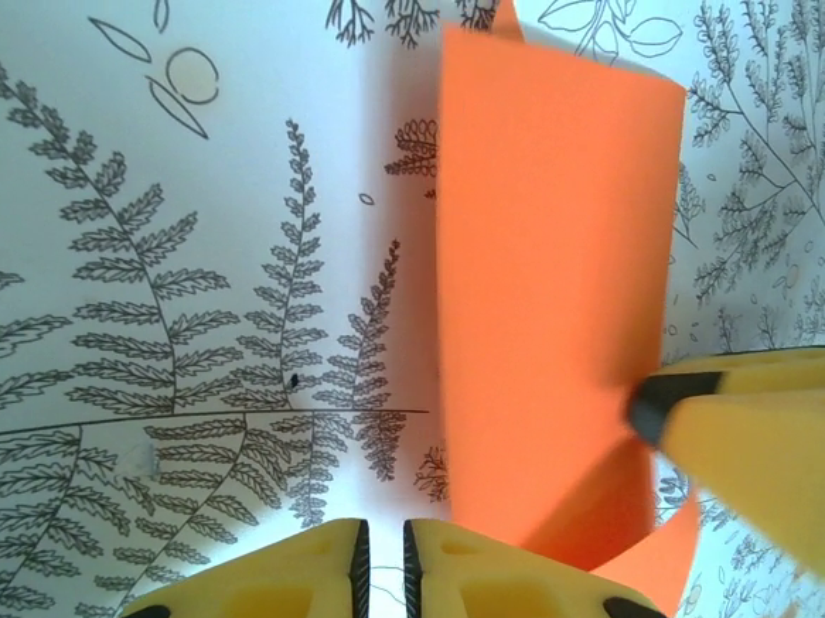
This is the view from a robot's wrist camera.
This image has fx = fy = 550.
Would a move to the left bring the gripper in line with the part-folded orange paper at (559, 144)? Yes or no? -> No
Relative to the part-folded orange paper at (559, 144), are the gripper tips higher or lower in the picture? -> Lower
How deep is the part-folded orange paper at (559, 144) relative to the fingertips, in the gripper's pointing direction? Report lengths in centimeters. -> Approximately 5.1 centimeters
